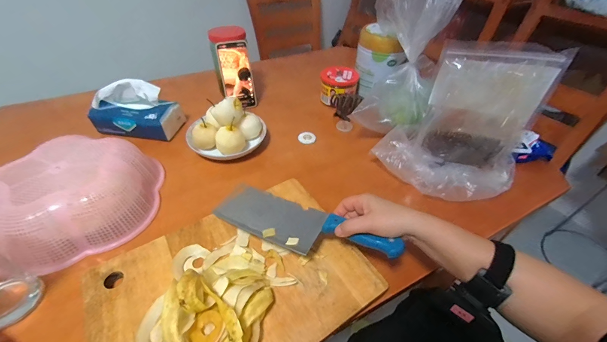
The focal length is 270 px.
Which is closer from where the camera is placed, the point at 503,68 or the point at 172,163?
the point at 503,68

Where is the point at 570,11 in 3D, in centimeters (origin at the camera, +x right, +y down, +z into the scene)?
(80.2, -47.9, 82.0)

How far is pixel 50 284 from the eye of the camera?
40.0 centimetres

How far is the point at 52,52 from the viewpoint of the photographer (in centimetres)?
147.6

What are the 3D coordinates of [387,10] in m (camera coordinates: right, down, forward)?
(0.179, -0.341, 0.580)

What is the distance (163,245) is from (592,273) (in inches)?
66.11

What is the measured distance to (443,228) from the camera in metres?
0.34

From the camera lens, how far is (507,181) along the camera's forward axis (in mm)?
531

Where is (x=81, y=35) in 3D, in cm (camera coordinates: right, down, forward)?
(-119.9, -73.5, 147.8)

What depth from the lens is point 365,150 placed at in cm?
61.5

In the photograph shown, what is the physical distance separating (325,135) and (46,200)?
517 millimetres

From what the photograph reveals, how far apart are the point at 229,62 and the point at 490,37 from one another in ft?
3.64

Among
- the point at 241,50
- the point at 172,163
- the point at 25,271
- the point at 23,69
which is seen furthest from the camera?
the point at 23,69

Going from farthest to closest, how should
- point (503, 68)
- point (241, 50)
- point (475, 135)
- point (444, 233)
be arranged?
point (241, 50) > point (475, 135) > point (503, 68) > point (444, 233)

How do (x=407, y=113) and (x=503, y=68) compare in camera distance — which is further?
(x=407, y=113)

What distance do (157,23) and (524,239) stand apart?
2.18 m

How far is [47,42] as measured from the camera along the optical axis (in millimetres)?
1453

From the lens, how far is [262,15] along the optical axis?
57.92 inches

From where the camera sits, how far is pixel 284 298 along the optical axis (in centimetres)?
36.4

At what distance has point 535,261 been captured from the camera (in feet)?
1.00

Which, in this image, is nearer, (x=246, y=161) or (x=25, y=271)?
(x=25, y=271)

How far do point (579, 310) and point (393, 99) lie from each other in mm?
440

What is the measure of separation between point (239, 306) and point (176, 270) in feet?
0.39
